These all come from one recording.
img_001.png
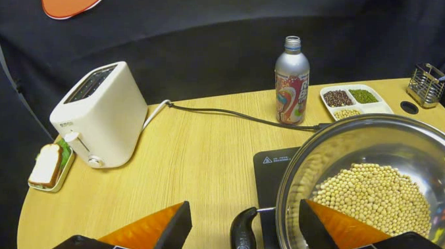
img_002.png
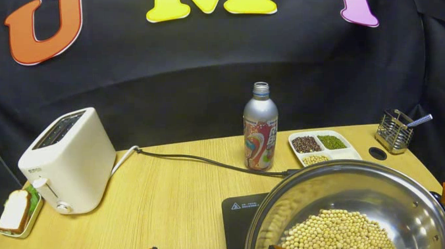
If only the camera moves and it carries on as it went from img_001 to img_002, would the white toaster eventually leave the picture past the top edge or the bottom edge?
the bottom edge
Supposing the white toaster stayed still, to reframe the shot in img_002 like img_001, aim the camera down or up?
down
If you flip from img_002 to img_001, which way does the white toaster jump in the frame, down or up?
up
